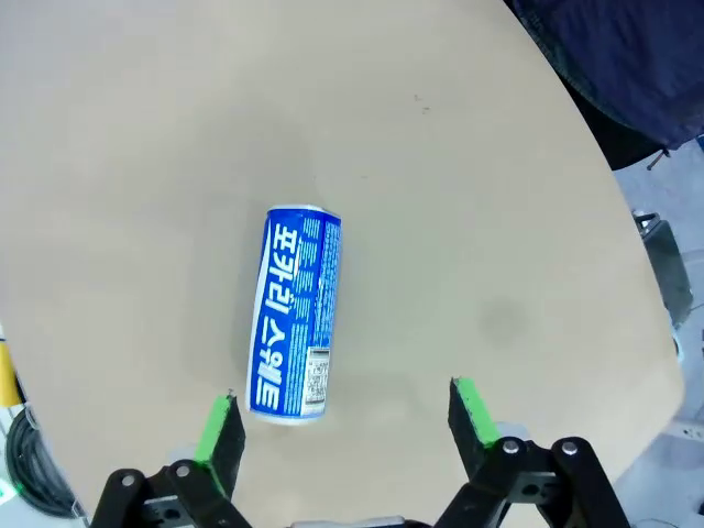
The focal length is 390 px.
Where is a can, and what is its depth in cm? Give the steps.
Position in the image: (294, 315)
Edge pixels: (283, 421), (304, 206)
Apparent size = √((304 − 283)² + (421 − 206)²) = 216 px
Physical size ≈ 12.9 cm
Depth = focal length × physical size ÷ apparent size = 390 × 12.9 ÷ 216 = 23.3 cm
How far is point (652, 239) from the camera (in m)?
1.04
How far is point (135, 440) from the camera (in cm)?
24.6
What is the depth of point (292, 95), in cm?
29.7
